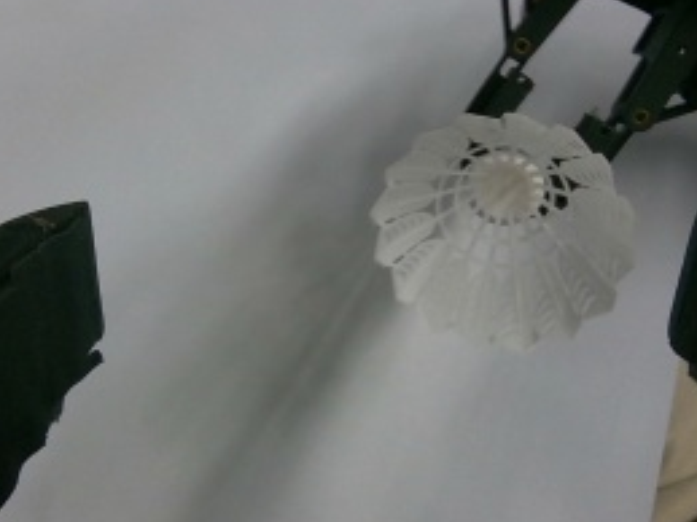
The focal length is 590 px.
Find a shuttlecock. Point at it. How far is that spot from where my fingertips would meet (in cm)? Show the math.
Where the fingertips would meet: pixel (380, 243), depth ≈ 11.4 cm
Shuttlecock: pixel (504, 224), depth ≈ 16.8 cm
Ahead = object depth - fingertip depth = 16.8 - 11.4 = 5.4 cm
Right of the fingertips ≈ 4.0 cm
Down from the fingertips ≈ -0.2 cm
Distance = √(ahead² + right² + down²) = √(5.4² + 4.0² + (-0.2)²) = 6.7 cm
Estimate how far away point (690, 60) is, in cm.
18.4
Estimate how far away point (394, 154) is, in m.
0.349
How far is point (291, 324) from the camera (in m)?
0.276
